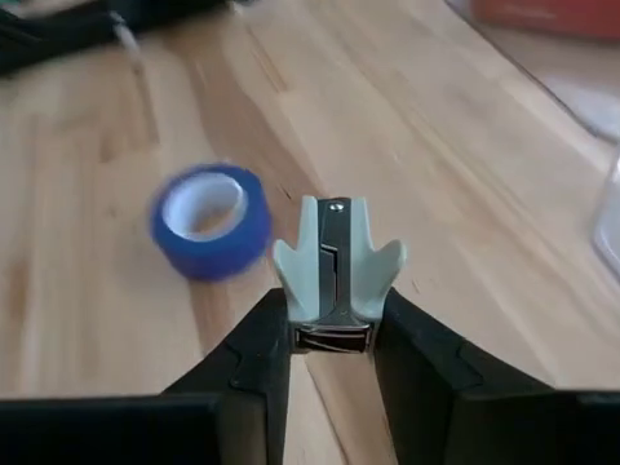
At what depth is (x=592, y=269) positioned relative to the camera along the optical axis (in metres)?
0.191

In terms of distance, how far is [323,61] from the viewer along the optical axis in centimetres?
32.2

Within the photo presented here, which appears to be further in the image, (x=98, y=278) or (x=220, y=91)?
(x=220, y=91)

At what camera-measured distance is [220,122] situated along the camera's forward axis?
295mm

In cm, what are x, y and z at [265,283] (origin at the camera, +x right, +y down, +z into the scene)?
(-2.3, 2.6, 21.0)

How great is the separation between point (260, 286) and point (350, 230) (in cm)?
9.8

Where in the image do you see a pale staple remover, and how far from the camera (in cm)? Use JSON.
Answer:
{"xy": [331, 264], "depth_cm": 11.4}

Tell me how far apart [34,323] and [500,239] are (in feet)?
0.792

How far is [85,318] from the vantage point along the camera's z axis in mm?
211

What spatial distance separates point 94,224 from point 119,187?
0.098 feet

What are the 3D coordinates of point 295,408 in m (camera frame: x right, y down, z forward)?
(-0.006, 0.072, 0.171)

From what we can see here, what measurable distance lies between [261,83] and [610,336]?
26.5 cm

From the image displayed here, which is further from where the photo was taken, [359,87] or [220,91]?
[220,91]

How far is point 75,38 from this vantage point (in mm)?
384

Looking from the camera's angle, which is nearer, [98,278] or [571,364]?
[571,364]

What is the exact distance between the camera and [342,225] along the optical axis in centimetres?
12.5

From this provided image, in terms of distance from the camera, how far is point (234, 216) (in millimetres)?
208

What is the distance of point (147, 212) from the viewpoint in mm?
251
